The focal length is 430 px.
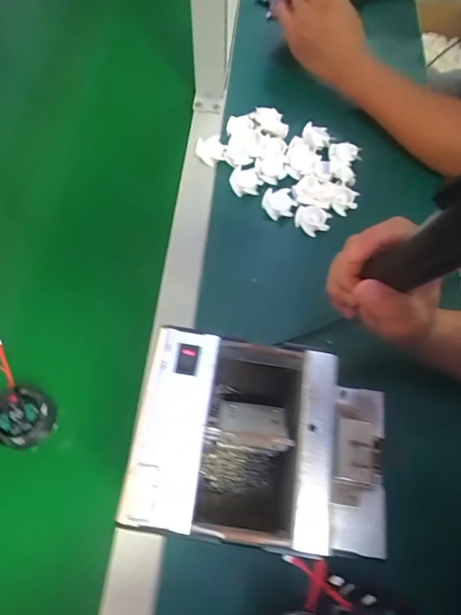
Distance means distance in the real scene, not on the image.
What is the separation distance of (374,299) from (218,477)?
18.1 centimetres

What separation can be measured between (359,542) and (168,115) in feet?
2.233

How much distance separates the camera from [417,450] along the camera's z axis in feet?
1.376

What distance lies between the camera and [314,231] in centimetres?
50.5

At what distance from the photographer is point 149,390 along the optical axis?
27.3 cm

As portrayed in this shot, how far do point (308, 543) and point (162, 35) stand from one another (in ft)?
2.022

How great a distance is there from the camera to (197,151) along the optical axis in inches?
21.43

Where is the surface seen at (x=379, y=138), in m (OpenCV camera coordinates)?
(0.199, -0.226, 0.569)

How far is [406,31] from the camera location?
26.79 inches

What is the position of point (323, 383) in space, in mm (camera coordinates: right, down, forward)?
(62, 50, 281)

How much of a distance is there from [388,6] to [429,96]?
19.9 cm

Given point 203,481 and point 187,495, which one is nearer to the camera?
point 187,495

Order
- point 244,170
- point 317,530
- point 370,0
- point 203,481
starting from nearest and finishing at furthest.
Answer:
point 317,530
point 203,481
point 244,170
point 370,0

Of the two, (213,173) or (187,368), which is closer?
(187,368)

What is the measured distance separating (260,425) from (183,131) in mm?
601

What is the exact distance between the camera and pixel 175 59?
594mm

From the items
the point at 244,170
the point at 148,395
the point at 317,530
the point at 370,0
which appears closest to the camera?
the point at 317,530

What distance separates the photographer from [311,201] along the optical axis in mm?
508

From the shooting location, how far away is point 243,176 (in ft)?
1.731

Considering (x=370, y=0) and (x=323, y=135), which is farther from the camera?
(x=370, y=0)

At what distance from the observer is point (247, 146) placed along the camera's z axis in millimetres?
539

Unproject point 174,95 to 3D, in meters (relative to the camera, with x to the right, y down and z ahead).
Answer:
(-0.088, -0.334, 0.674)

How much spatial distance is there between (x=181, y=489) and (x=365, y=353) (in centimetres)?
26.5
